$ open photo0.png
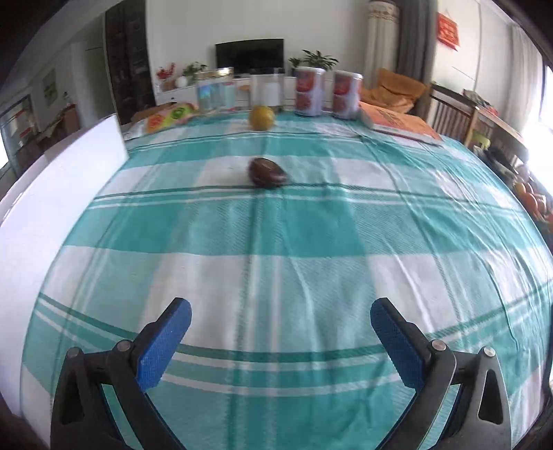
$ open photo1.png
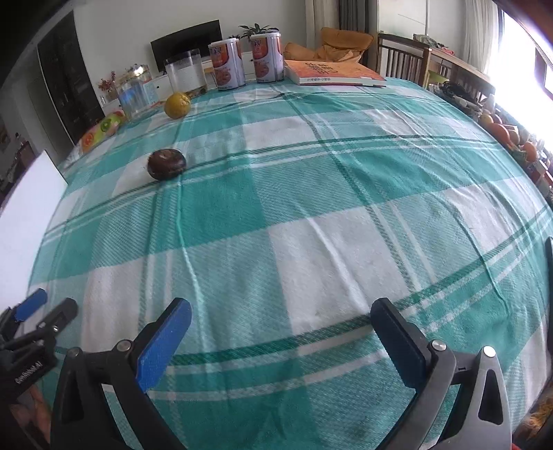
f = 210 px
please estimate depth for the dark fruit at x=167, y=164 About 17.9 cm.
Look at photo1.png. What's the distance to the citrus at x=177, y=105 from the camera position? 27.5 cm or so.
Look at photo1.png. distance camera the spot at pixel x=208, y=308 11.7 cm or so.
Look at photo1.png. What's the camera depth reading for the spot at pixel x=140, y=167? It's 22.0 cm away.
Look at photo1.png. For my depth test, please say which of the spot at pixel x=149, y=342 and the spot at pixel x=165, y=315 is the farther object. The spot at pixel x=165, y=315 is further away.
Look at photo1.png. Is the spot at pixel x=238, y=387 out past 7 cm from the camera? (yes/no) Yes.
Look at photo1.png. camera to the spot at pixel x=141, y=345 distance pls Looks like 6.3 cm.
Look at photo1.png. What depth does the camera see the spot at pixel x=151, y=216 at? About 16.5 cm.
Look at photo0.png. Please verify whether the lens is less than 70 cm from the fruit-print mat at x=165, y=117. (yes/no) Yes.
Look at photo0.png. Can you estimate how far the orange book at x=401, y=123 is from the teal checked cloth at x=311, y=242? Best guess: 42.5 cm.
